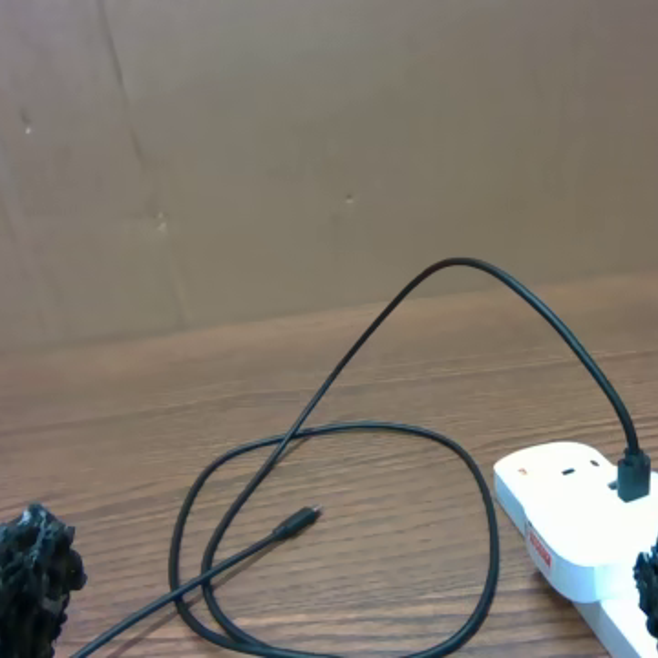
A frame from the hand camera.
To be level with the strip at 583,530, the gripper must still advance 125 millimetres.
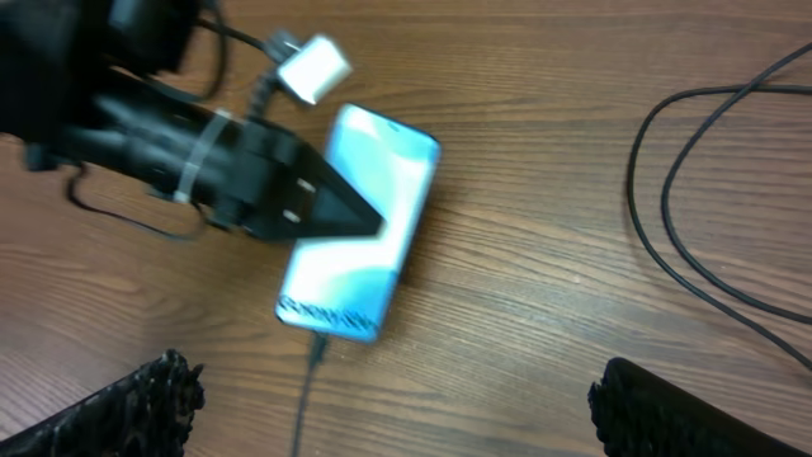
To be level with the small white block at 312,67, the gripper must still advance 199 millimetres.
